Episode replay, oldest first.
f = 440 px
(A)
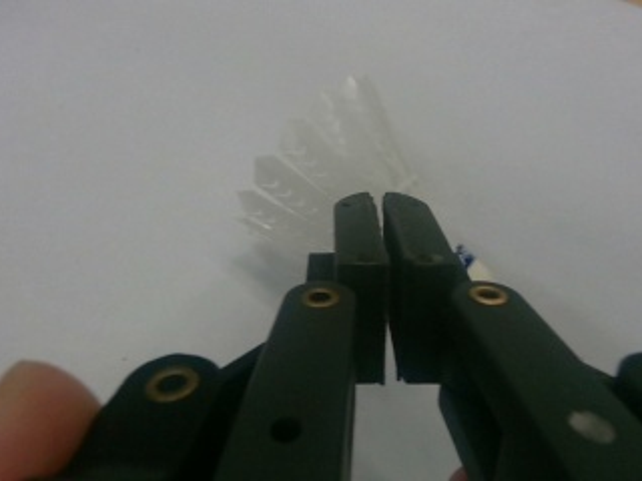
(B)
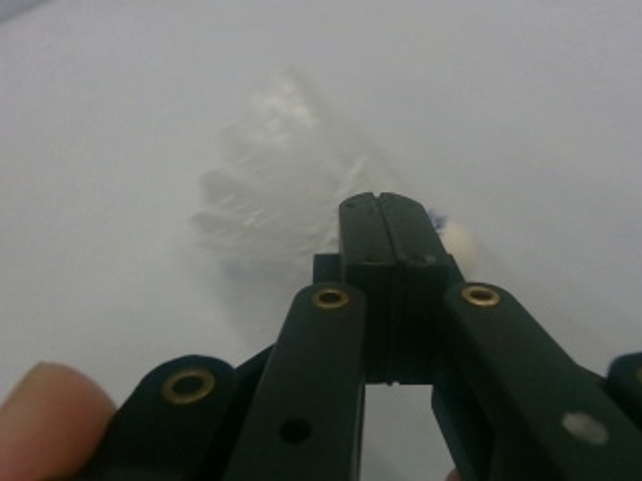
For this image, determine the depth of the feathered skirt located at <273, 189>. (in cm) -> 17.2
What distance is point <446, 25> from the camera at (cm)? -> 21.6
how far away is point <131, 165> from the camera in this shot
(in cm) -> 18.6
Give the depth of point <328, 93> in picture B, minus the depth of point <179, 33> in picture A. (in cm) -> -4.4
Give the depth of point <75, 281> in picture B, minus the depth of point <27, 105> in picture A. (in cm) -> -5.5
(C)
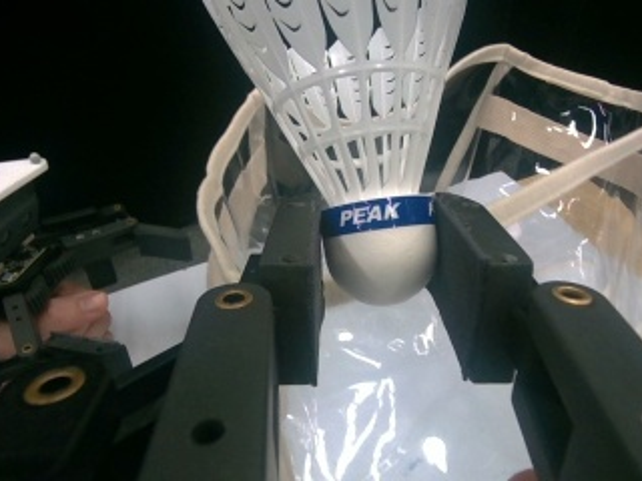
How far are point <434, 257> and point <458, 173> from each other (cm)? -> 26.4
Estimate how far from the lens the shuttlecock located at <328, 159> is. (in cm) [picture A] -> 18.6
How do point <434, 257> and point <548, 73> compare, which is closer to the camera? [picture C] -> point <434, 257>
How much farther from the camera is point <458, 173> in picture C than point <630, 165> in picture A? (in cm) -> 16.8
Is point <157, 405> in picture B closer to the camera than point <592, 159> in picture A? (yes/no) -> yes
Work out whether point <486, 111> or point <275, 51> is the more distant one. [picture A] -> point <275, 51>
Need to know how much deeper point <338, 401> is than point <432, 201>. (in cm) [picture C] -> 21.7
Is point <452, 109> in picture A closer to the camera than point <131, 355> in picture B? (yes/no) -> no
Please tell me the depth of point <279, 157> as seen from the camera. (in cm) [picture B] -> 18.1
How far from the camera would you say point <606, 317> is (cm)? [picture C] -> 6.5
